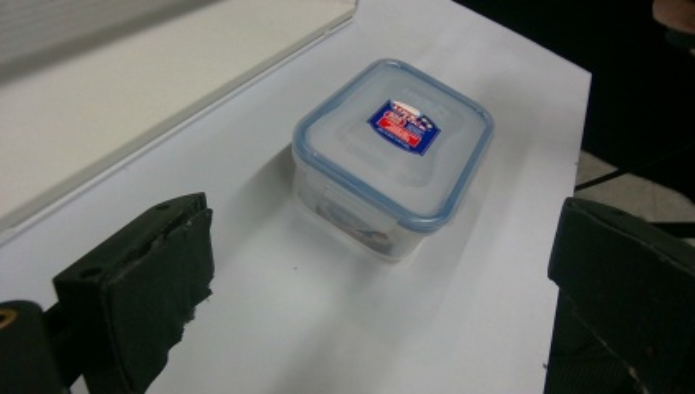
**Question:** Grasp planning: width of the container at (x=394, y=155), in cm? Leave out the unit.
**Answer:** 9.0

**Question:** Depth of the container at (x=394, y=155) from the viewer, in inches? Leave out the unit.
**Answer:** 7.4

